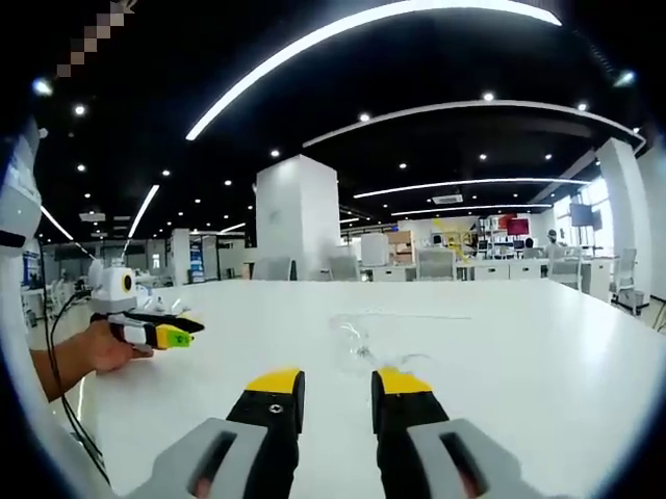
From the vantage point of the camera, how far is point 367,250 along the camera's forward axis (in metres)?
2.523

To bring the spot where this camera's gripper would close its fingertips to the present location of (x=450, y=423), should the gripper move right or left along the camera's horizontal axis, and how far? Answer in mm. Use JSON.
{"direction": "right", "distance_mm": 28}

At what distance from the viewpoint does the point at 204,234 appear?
16.616 ft

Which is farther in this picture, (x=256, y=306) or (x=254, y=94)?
(x=254, y=94)

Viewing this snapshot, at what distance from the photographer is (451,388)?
191mm

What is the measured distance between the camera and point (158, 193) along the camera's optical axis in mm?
3554

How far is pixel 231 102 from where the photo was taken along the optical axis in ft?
5.581

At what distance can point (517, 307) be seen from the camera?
415 mm

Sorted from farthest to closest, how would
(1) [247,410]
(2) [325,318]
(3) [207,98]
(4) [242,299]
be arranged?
1. (3) [207,98]
2. (4) [242,299]
3. (2) [325,318]
4. (1) [247,410]

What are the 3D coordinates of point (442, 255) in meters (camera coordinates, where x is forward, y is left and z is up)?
(1.996, -1.057, 0.094)

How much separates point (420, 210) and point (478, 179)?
160.8cm

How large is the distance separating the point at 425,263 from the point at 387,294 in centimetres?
147.0

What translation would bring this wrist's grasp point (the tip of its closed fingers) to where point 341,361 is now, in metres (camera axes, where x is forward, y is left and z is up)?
(0.169, 0.002, -0.084)

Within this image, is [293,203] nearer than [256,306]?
No

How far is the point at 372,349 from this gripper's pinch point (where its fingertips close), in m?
0.223

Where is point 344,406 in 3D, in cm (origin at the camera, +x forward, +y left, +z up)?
(18.8, -1.0, -14.3)

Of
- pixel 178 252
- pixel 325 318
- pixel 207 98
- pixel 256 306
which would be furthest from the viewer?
pixel 178 252

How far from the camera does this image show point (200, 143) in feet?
8.239

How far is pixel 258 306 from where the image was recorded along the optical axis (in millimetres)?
716

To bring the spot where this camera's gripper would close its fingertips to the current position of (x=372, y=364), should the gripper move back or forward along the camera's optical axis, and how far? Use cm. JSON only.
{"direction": "forward", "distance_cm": 15.2}

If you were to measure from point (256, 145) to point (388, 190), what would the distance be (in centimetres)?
287.9

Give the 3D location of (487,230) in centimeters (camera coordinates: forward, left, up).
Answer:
(409.0, -343.3, 78.1)

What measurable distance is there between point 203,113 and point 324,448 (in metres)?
2.850

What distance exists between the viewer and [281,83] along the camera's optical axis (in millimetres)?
1754

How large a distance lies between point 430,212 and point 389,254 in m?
2.849

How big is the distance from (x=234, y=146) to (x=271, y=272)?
7.254 ft

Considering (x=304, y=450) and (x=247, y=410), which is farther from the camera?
(x=304, y=450)
